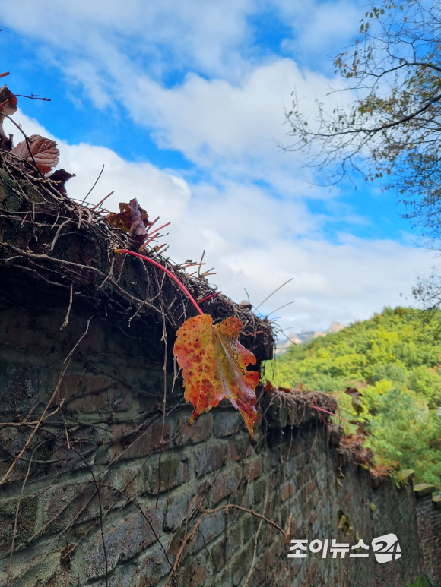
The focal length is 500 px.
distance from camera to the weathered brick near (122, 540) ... 29 in
